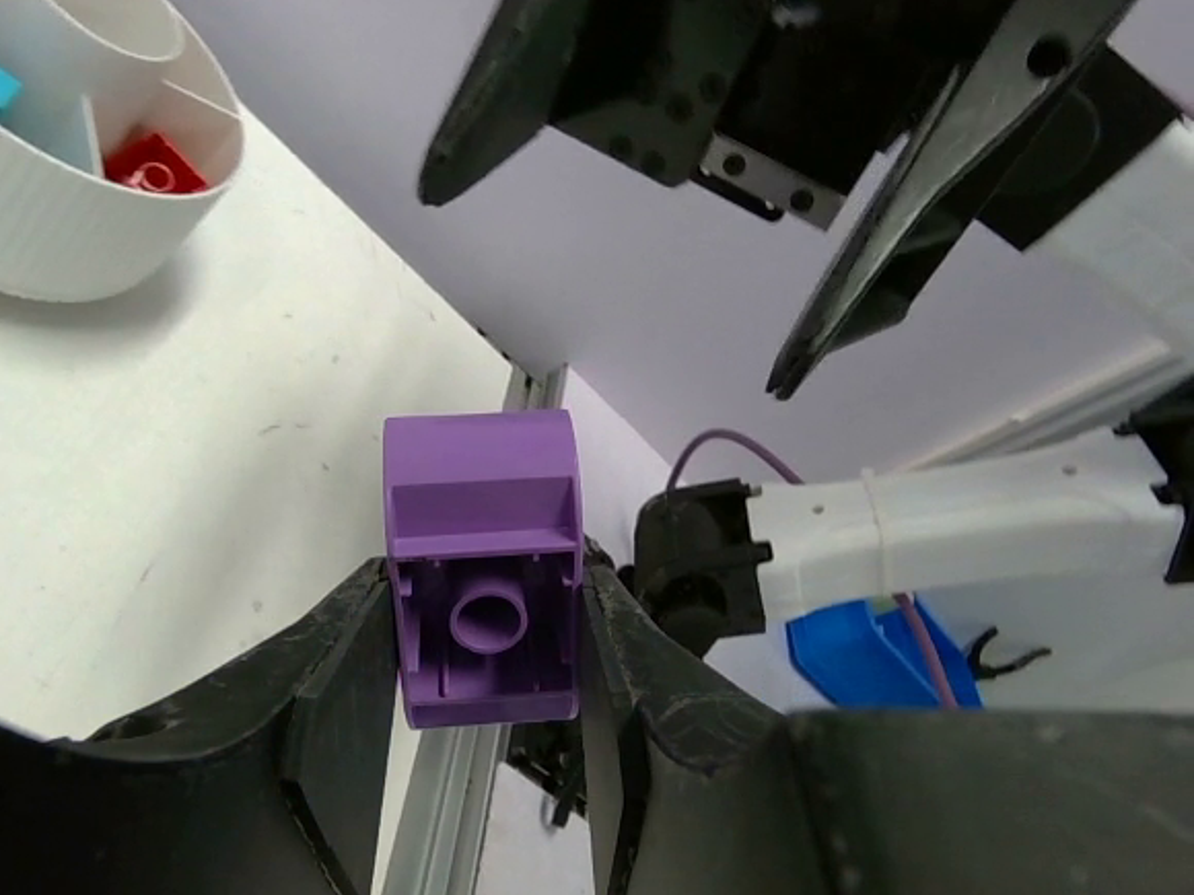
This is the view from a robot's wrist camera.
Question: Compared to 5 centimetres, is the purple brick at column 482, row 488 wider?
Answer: no

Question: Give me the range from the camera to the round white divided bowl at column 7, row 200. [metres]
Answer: 0.286 metres

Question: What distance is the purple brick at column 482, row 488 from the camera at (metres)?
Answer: 0.130 metres

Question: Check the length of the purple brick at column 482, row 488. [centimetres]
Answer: 5.6 centimetres

